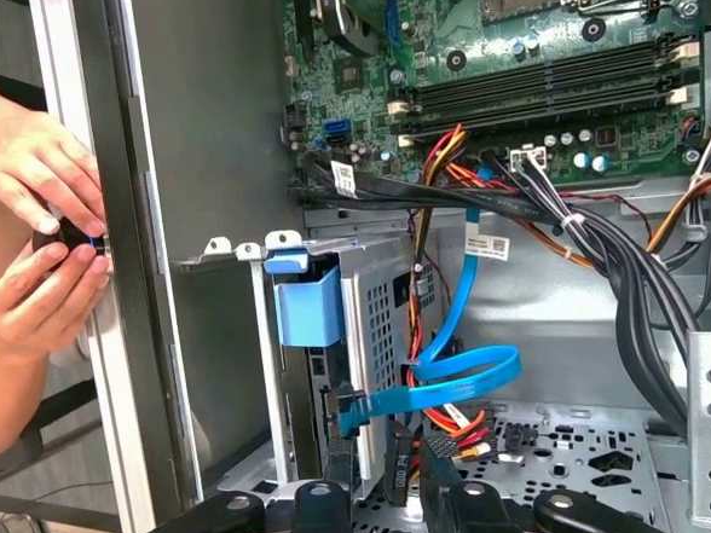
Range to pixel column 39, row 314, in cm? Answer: That's 42.1 cm.
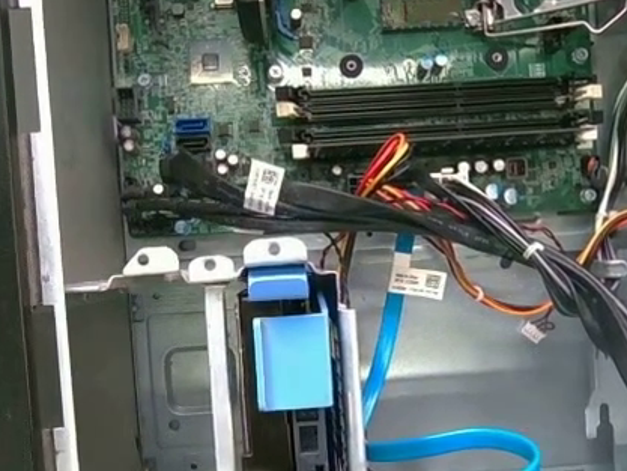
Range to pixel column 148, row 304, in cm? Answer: That's 31.1 cm.
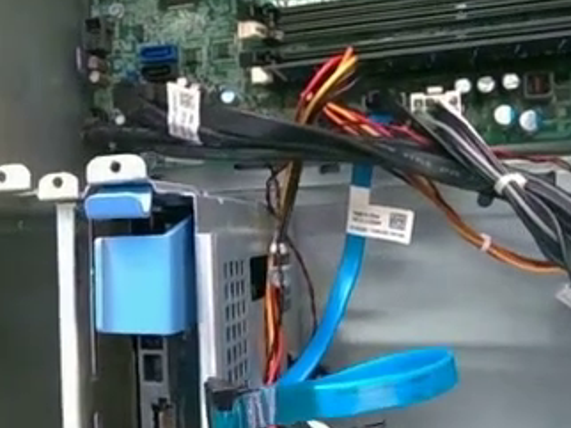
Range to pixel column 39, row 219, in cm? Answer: That's 29.0 cm.
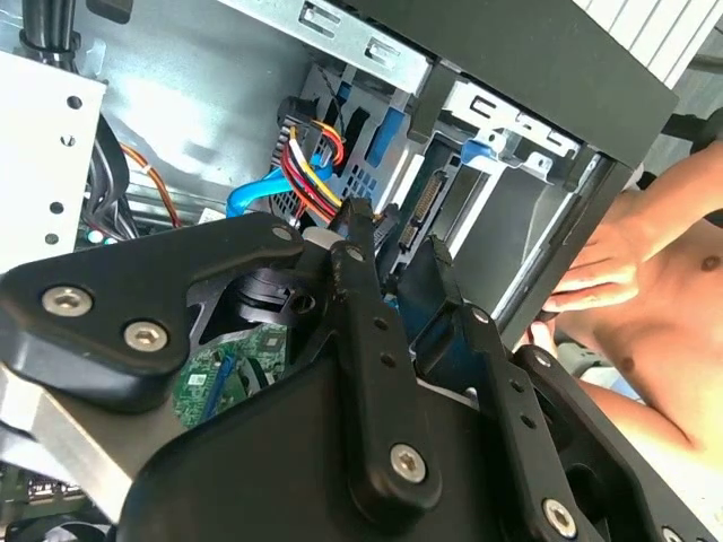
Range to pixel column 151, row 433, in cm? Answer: That's 6.4 cm.
